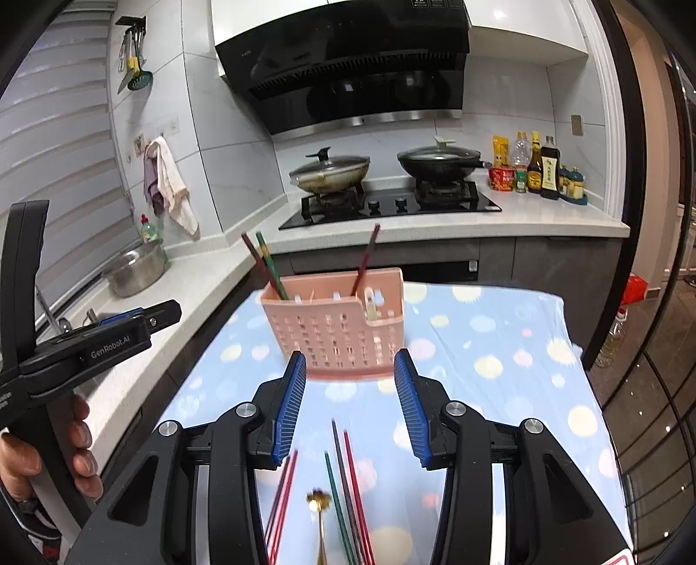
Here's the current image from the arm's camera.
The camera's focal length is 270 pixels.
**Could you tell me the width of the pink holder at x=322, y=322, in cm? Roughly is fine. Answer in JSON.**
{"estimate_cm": 18}

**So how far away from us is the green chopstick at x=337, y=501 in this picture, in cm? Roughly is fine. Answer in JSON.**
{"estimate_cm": 23}

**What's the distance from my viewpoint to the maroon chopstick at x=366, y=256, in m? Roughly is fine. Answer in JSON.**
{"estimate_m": 0.35}

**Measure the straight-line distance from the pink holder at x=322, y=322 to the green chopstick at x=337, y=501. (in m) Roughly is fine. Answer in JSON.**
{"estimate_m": 0.22}

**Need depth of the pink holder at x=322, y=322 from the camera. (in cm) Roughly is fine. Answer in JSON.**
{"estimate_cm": 34}

